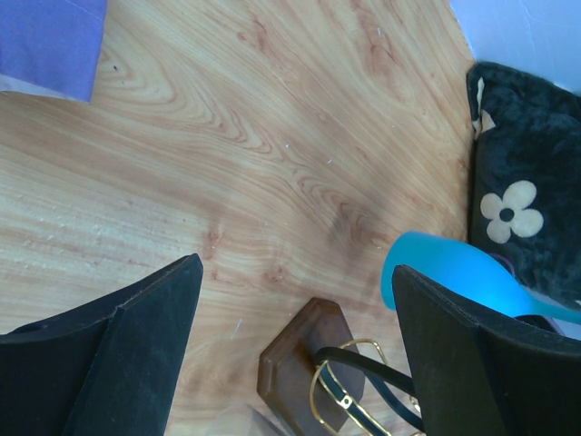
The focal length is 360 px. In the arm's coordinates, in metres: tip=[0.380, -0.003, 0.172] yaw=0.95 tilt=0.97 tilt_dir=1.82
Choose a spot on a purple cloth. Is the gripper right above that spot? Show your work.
Purple cloth: at (51, 38)
Spot straight below the gripper: (149, 212)
Error right in the picture ≈ -0.058 m
Error up in the picture ≈ 0.104 m
Picture right, in the arm's axes = (cos(yaw), sin(yaw)) = (cos(0.95), sin(0.95)) = (0.582, 0.813)
Picture up, in the arm's axes = (-sin(yaw), cos(yaw)) = (-0.813, 0.582)
Move = error right × picture right + error up × picture up = -0.058 × (0.582, 0.813) + 0.104 × (-0.813, 0.582) = (-0.118, 0.013) m
Goal = tip + move = (0.380, -0.003) + (-0.118, 0.013) = (0.262, 0.010) m
Distance to move = √((-0.118)² + 0.013²) = 0.119 m
Lined up (within 0.02 m)? 0.119 ≥ 0.02, so no
